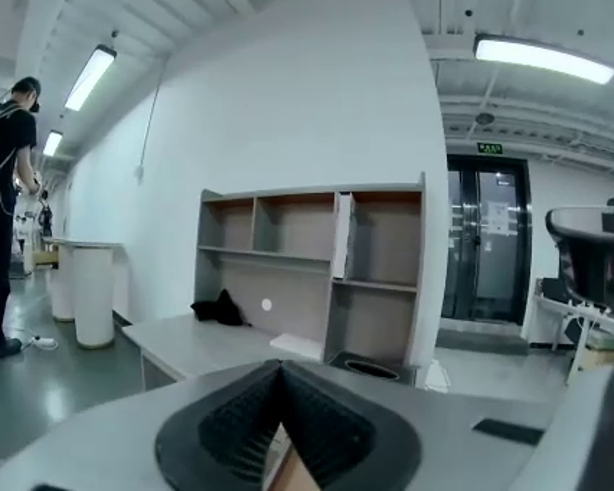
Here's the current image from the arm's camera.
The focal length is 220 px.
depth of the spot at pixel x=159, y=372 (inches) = 27.7
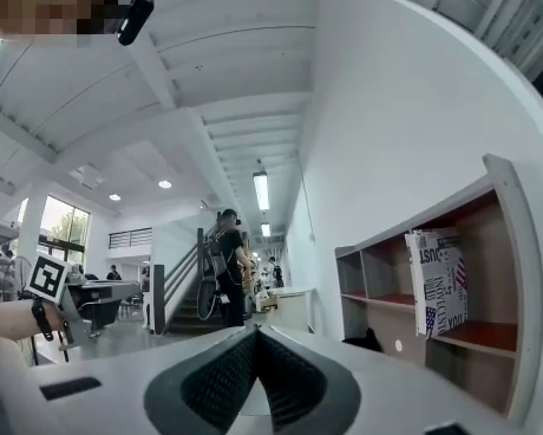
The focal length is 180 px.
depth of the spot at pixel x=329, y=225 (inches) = 60.4
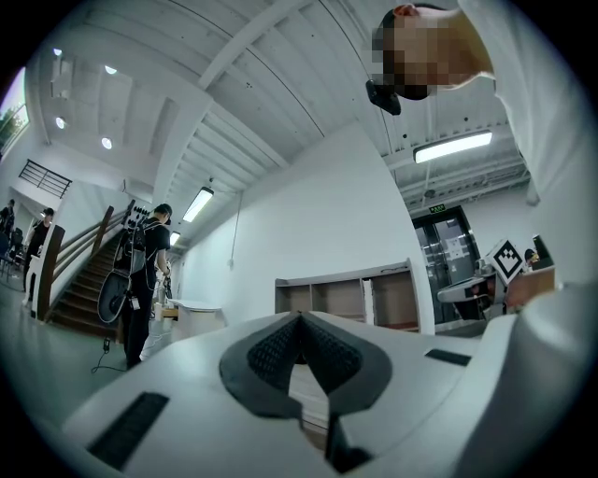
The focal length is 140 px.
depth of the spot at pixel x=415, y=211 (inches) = 98.0
